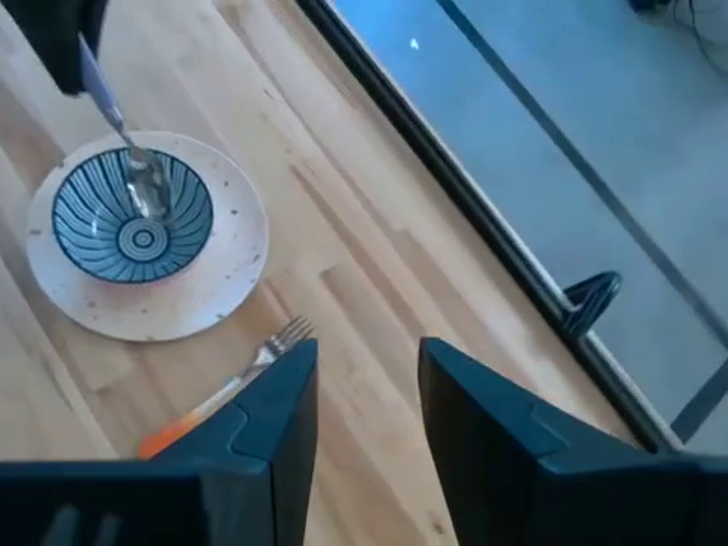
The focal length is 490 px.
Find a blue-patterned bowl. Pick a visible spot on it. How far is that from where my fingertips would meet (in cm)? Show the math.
Where the fingertips would meet: at (374, 358), depth ~ 10.9 cm
Blue-patterned bowl: at (128, 249), depth ~ 42.6 cm
Forward = object depth - fingertip depth = 42.6 - 10.9 = 31.7 cm
Right of the fingertips ~ -18.3 cm
Down from the fingertips ~ -4.1 cm
Straight-line distance = sqrt(forward**2 + right**2 + down**2) = sqrt(31.7**2 + (-18.3)**2 + (-4.1)**2) = 36.8 cm
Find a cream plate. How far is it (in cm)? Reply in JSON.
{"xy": [161, 310], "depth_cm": 42.4}
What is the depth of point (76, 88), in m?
0.33
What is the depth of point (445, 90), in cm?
200.3
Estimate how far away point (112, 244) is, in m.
0.42
